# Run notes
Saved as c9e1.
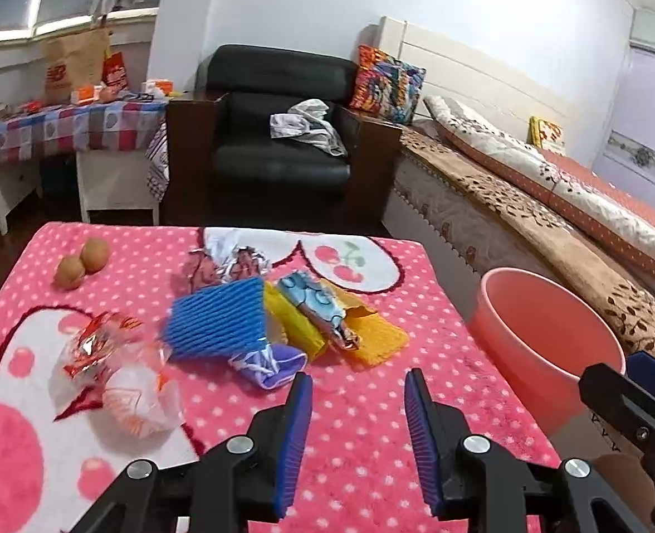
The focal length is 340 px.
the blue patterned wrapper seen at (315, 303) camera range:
28.9 cm
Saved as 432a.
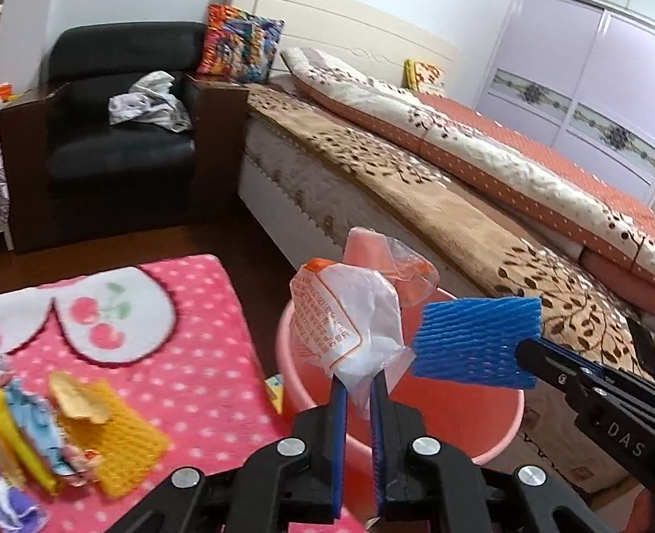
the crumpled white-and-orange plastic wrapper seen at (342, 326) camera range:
11.9 cm
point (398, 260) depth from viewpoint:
14.0 cm
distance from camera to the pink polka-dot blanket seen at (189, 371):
24.2 cm
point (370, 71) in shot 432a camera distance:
187.7 cm
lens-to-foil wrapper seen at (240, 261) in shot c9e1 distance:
32.3 cm
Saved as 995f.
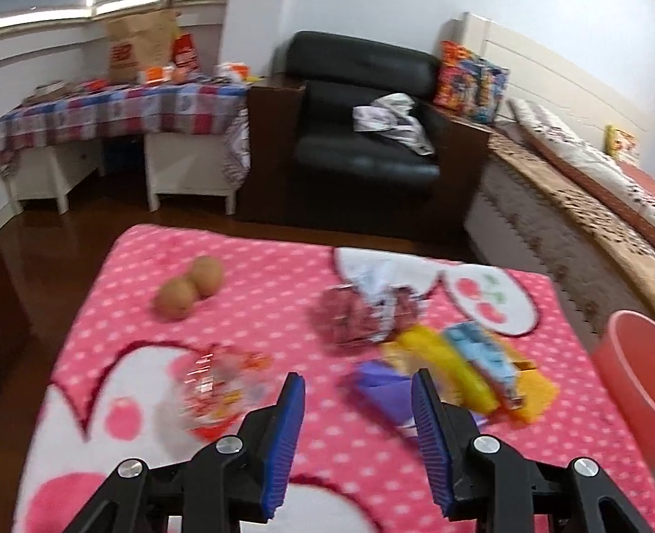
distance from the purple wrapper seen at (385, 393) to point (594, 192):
115.4 cm
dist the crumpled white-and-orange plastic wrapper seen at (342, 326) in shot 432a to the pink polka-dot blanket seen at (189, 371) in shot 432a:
17.8 cm
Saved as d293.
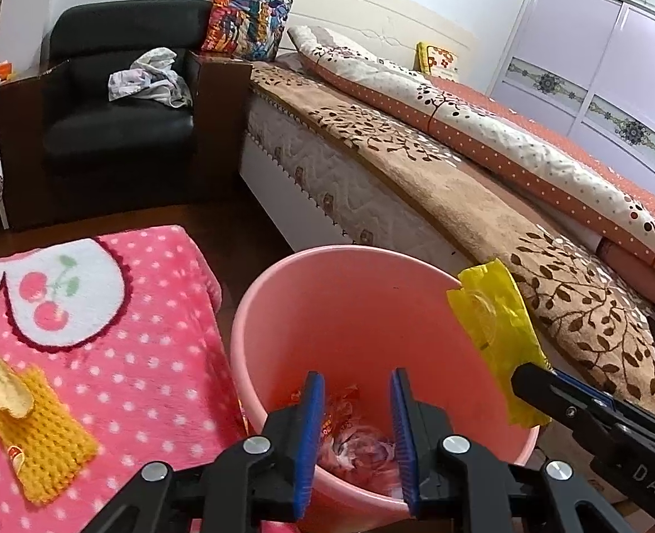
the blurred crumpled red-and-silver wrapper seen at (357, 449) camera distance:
32.8 cm
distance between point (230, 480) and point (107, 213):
125.2 cm
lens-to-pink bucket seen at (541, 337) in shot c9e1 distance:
44.1 cm
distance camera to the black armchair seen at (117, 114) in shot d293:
90.1 cm
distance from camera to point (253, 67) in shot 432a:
138.8 cm
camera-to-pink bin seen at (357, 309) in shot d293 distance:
31.7 cm
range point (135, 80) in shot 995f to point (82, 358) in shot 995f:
149.9 cm
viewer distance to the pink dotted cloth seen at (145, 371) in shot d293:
18.7 cm
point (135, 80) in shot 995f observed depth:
119.0 cm
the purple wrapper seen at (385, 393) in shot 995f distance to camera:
22.1 cm
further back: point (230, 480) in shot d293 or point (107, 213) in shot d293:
point (107, 213) in shot d293
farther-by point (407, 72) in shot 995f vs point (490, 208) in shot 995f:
25.3 cm
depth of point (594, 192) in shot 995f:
89.6 cm
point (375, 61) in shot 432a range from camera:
185.1 cm
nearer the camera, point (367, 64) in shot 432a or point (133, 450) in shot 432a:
point (133, 450) in shot 432a
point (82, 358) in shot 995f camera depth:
21.0 cm
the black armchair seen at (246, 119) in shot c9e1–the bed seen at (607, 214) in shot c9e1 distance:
145.3 cm
